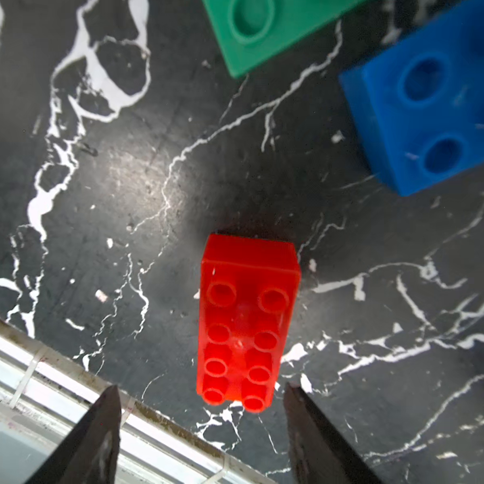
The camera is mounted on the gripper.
**Question:** Suppose the gripper picks items starting from the bottom of the frame and working up. Which of the red brick seen at (248, 323) or the dark blue brick seen at (457, 97) does it pick first?
**Answer:** The red brick.

**Question:** Sweeping your eyes left to right across the picture, which one do you see second, the dark blue brick seen at (457, 97) or the red brick seen at (248, 323)?
**Answer:** The dark blue brick.

**Question:** If a grayscale depth render shows close things white and distant things black, which would be blacker, the dark blue brick seen at (457, 97) or the red brick seen at (248, 323)?
**Answer:** The red brick.

**Question:** If the photo is rotated 180 degrees, on which side of the red brick seen at (248, 323) does the dark blue brick seen at (457, 97) appear, right or left?
**Answer:** Left.

